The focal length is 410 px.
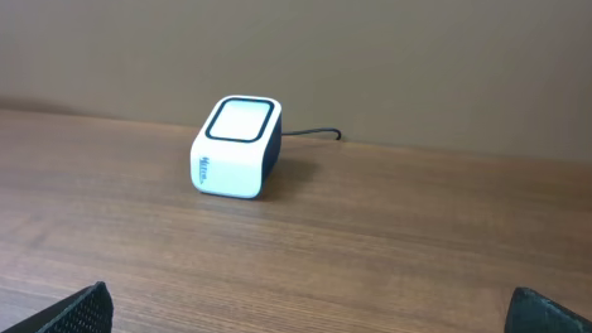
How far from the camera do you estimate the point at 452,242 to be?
16.10 inches

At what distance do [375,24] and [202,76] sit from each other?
282 millimetres

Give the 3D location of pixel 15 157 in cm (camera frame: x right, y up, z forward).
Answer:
(-40.2, 1.4, 59.5)

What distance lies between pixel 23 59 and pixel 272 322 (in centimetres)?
69.2

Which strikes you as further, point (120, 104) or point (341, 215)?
point (120, 104)

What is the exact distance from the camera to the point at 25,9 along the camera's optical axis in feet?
2.241

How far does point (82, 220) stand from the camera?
1.486 feet

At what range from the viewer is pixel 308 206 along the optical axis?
0.472 metres

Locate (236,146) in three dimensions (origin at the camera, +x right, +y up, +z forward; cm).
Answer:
(-6.8, 2.3, 47.5)

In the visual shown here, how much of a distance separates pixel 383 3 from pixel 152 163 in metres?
0.383

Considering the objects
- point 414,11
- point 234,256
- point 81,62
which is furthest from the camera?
point 81,62

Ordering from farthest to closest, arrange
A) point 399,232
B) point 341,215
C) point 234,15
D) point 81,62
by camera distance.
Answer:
point 81,62 → point 234,15 → point 341,215 → point 399,232

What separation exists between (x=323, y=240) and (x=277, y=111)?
182 mm

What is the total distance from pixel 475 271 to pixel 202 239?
0.867 feet

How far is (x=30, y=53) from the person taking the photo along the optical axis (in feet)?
2.363

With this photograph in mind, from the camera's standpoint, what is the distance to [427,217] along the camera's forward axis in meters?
0.448

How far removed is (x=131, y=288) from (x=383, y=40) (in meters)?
0.432

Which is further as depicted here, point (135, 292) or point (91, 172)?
point (91, 172)

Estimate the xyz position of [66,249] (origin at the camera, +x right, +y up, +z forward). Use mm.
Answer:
(-225, -81, 409)

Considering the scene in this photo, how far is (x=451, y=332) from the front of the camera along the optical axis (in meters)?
0.312

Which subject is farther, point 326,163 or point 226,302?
point 326,163

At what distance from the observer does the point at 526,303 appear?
8.5 centimetres

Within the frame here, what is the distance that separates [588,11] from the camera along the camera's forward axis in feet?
1.576
